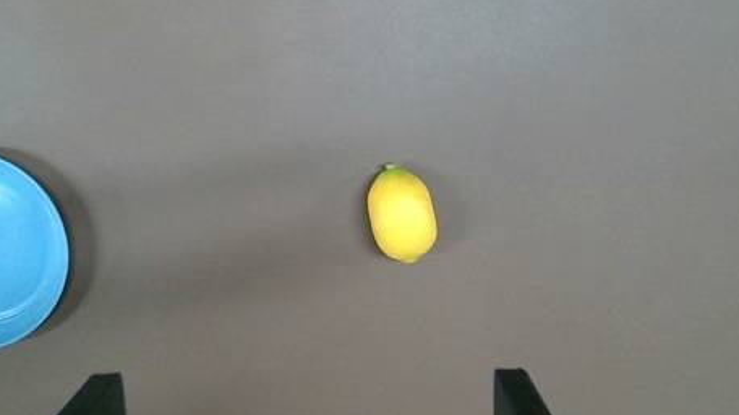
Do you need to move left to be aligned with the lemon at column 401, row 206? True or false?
False
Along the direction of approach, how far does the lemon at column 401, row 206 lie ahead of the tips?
In the gripper's forward direction, the gap from the tips to the lemon at column 401, row 206 measures 15.0in.
